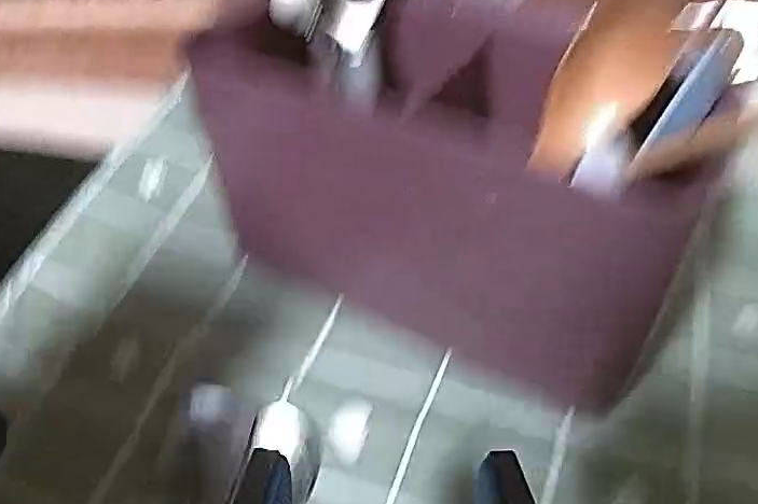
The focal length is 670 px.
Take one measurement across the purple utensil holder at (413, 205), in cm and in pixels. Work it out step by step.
Physical span: about 12.5 cm
Edges: (365, 307), (502, 10)
Apparent span = sqrt((502 - 365)^2 + (307 - 10)^2) = 327 px
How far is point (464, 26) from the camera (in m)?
0.24
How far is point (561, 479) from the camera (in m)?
0.21
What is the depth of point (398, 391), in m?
0.24
